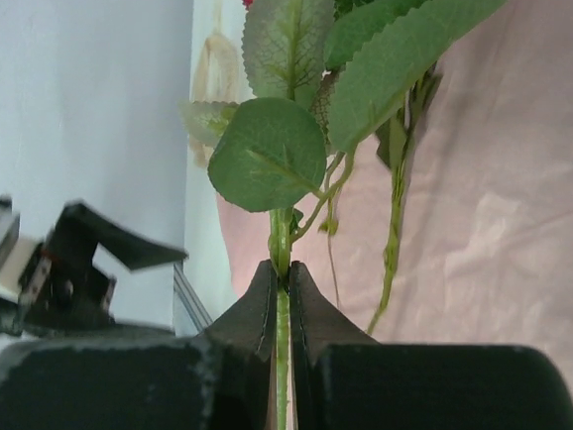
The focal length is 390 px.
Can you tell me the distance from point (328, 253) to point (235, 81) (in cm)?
26.5

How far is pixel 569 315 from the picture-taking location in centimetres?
21.2

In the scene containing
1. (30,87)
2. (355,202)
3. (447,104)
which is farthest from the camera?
(30,87)

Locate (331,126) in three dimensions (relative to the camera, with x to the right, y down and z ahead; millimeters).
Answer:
(13, -26, 115)

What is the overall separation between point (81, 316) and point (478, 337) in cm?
32.1

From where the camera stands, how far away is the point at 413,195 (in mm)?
293

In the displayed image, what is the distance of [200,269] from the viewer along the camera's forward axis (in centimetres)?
73.2

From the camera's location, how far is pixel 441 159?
0.885ft

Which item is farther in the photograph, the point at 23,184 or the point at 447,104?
the point at 23,184

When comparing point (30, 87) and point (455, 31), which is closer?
point (455, 31)

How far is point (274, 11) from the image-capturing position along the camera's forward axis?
109 mm

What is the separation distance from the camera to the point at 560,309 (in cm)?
21.5

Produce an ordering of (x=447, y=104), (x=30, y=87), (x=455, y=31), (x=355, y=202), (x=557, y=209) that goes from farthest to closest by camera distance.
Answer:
(x=30, y=87)
(x=355, y=202)
(x=447, y=104)
(x=557, y=209)
(x=455, y=31)

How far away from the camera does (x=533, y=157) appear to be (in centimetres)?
22.0

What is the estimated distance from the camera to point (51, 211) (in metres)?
0.665

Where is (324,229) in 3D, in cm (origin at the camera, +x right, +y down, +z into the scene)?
(3.8, 1.3, 39.5)

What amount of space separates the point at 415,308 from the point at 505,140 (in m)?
0.140

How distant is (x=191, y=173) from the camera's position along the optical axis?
0.718 metres

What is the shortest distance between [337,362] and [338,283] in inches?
14.11

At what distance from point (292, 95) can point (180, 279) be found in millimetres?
792

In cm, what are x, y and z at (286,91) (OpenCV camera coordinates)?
(0.0, -3.7, 11.5)

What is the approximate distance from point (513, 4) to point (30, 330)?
1.339 ft

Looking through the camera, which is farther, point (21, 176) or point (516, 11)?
point (21, 176)
